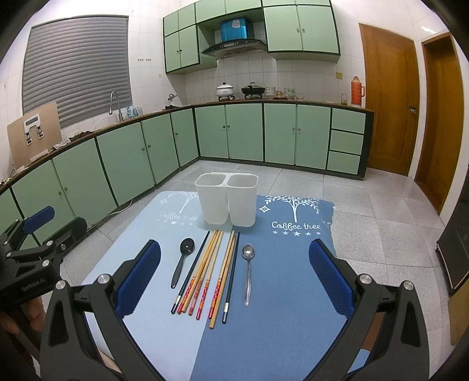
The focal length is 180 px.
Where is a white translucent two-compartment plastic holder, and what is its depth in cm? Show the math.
Pixel: (225, 195)
Opposite edges: (198, 196), (256, 200)
Size in pixels = √((256 - 198)² + (200 - 196)²) = 58 px
True size ≈ 14.3 cm
Depth = focal length · true size / size in pixels = 180 · 14.3 / 58 = 44.4 cm
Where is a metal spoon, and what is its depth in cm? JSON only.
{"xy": [248, 250], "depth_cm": 38.8}
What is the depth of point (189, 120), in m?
2.151
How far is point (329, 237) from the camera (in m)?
0.411
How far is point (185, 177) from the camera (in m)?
2.020
